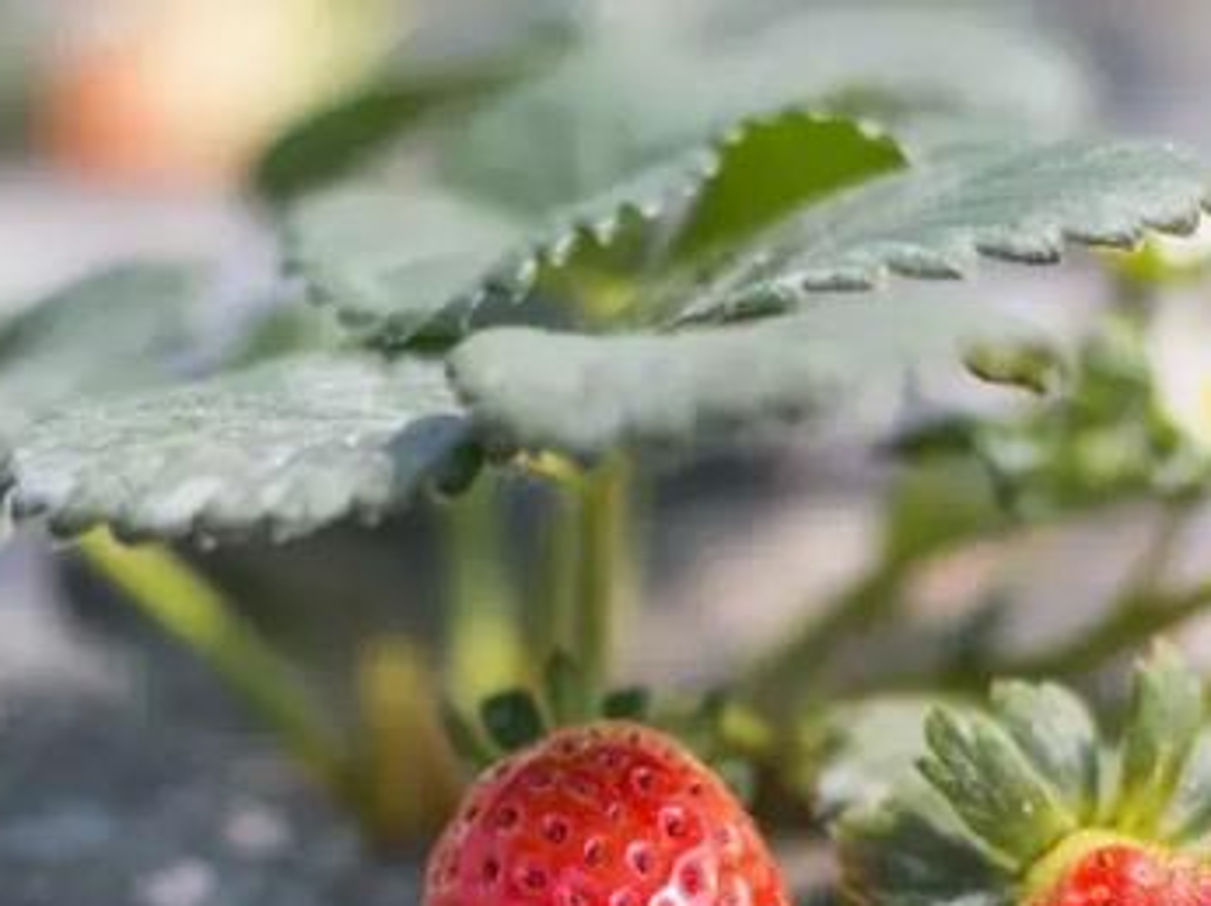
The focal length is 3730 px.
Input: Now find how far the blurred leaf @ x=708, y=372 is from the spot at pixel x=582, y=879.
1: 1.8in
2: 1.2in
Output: 1
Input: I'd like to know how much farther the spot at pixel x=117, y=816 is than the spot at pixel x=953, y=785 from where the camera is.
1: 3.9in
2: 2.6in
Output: 2
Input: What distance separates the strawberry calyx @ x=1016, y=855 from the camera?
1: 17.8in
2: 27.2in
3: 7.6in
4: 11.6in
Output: 4
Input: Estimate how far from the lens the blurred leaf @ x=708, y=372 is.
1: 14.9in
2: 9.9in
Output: 2
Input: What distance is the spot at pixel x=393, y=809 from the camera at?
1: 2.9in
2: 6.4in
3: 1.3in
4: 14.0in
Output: 4
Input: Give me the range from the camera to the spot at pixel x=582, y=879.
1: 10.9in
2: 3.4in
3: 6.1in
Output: 1
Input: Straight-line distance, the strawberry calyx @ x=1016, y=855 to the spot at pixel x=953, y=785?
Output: 0.3in
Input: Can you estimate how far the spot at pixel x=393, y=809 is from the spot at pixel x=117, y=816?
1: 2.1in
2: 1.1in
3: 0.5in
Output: 2
